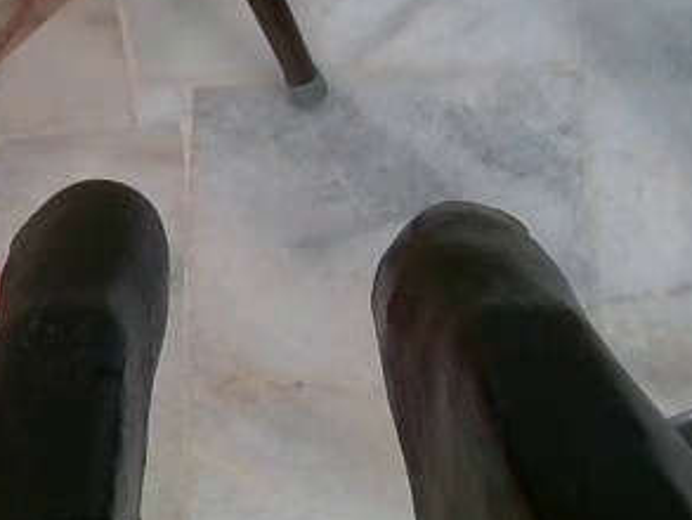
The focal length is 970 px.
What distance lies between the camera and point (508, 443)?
0.069m

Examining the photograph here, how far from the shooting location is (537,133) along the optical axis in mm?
662

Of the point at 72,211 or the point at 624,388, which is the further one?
the point at 72,211

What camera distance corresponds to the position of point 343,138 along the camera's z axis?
670mm

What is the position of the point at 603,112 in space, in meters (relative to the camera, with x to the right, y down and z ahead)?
(0.170, -0.099, 0.660)

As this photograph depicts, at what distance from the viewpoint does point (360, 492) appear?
651 mm

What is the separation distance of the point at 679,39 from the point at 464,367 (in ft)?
2.100

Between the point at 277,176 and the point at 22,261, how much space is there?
58.8 centimetres

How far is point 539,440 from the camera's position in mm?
68

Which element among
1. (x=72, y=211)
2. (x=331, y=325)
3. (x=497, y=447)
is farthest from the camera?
(x=331, y=325)

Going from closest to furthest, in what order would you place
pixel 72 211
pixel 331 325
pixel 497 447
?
pixel 497 447 < pixel 72 211 < pixel 331 325

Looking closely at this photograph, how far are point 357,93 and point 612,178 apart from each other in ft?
0.584

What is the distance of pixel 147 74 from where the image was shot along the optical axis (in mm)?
686

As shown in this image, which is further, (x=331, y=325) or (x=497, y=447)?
(x=331, y=325)

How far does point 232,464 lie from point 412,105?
27.7 cm

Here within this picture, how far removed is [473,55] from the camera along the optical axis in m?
0.668

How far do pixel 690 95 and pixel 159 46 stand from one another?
36.6 centimetres

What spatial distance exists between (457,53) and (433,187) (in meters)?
0.095

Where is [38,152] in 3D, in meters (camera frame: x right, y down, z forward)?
(-0.229, -0.080, 0.690)

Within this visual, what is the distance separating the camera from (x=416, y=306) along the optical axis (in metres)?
0.091

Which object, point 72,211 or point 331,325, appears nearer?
point 72,211

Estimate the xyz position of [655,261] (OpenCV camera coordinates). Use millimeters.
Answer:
(198, 0, 651)

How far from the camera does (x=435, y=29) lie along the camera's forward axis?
2.201 feet
